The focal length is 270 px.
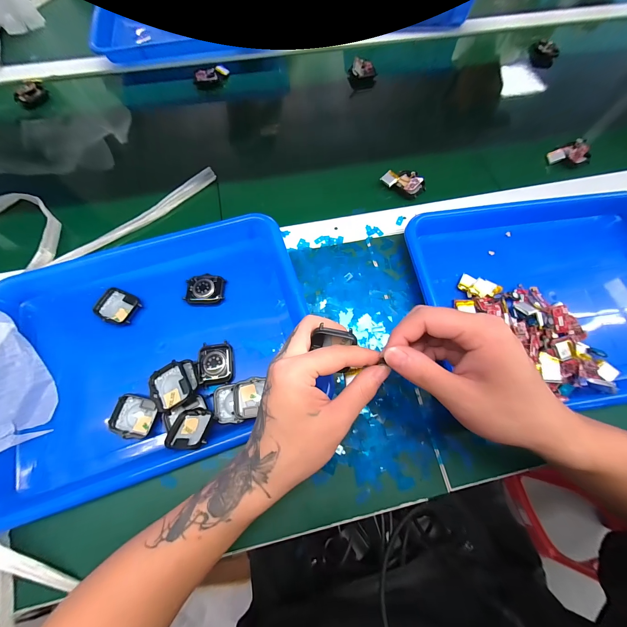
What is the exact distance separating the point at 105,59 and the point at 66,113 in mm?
256

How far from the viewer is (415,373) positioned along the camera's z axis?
185 millimetres

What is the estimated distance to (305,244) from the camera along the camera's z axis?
1.166 ft

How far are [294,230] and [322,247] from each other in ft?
0.151

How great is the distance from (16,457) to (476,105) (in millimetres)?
1462

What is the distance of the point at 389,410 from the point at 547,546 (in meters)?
0.873

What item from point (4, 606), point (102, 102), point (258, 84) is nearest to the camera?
point (4, 606)

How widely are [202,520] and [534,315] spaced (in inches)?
14.68

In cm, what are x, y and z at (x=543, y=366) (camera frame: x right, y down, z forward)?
(24.5, 5.7, 28.5)

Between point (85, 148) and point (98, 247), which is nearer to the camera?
point (98, 247)

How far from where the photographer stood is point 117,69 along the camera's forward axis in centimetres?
46.5

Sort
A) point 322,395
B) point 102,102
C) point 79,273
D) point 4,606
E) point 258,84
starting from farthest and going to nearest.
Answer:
point 102,102 > point 258,84 > point 79,273 > point 4,606 > point 322,395

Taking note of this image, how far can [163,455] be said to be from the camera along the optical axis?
254mm

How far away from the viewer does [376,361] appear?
0.674 feet

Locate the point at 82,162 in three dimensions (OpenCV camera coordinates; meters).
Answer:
(-0.574, -0.375, 0.662)

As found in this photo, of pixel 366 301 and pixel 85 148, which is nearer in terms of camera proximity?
pixel 366 301

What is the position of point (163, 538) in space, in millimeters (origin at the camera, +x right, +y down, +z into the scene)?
(-104, 156, 185)

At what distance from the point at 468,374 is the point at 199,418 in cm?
24.6

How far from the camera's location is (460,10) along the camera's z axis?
51.0 cm

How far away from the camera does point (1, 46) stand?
0.462 metres

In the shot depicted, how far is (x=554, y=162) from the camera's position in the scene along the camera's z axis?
1.353ft

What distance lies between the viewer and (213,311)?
318 mm
